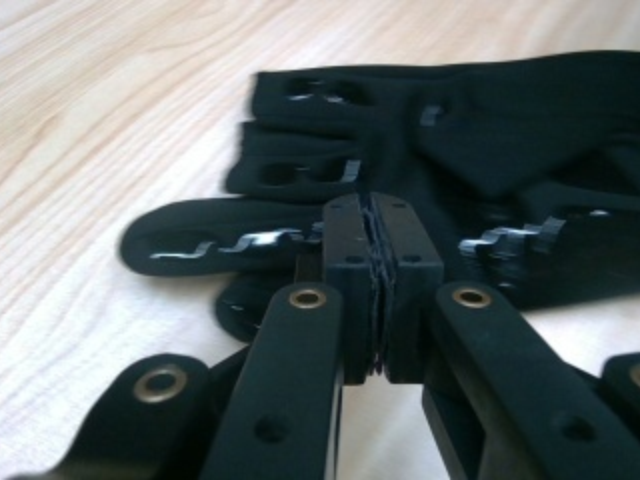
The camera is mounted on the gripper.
How far away does point [551, 229] sit from the point where this was shot in centimeters? Tell me briefly. -> Point [551, 229] lies at roughly 11.8 cm from the camera.
Work out how far the glove at [511, 141] is from the camera's viewpoint. In centimeters, please. Tell me briefly. -> The estimated depth of the glove at [511, 141] from the camera is 14.3 cm.
What is the true 3D distance from the glove at [511, 141] to point [459, 97] in centimeters? Tell me briefly. -> The distance from the glove at [511, 141] to point [459, 97] is 2.8 cm.
What's the depth of point [405, 321] in this frame in centimeters? Tell me briefly. -> Point [405, 321] has a depth from the camera of 8.3 cm.
